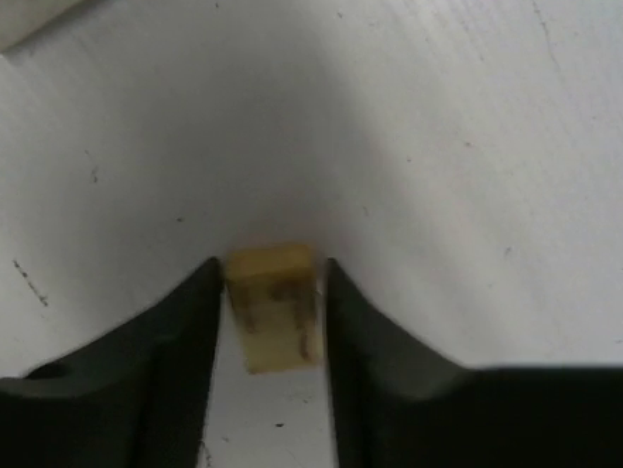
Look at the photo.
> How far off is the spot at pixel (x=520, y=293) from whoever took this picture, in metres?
0.160
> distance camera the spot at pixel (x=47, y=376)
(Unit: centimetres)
7.2
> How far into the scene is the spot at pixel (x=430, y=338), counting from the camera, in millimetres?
166
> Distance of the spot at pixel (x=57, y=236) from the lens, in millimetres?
142
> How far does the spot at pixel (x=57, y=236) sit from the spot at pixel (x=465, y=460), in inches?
5.2
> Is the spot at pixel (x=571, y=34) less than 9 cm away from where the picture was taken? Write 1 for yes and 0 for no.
0
